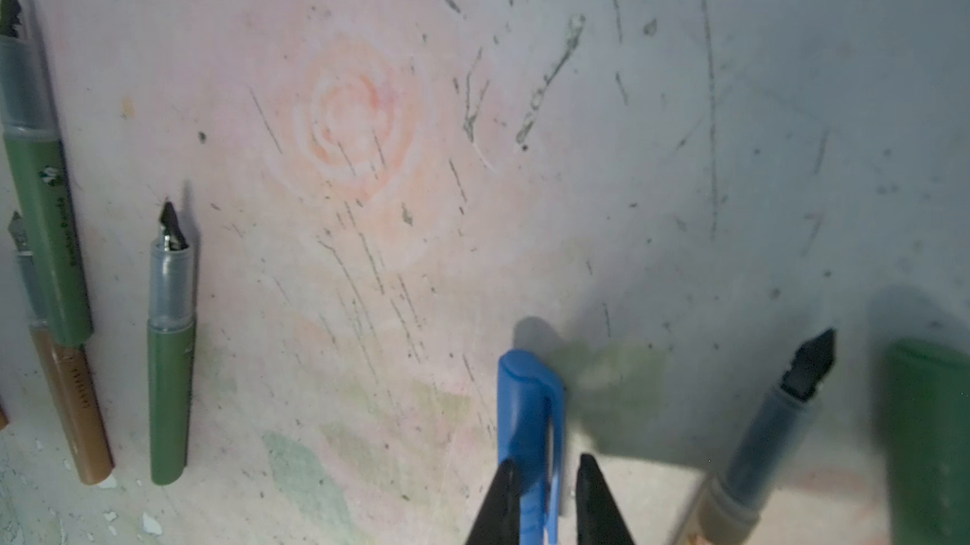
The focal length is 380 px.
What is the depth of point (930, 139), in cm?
6.8
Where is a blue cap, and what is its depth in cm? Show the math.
Position in the image: (528, 384)
Endpoints: (498, 459), (562, 459)
Size in pixels = 562 - 498 = 64 px
True size ≈ 1.7 cm
Depth = focal length × true size / size in pixels = 380 × 1.7 / 64 = 10.1 cm
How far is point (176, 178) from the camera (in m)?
0.127
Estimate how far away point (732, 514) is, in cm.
8.6
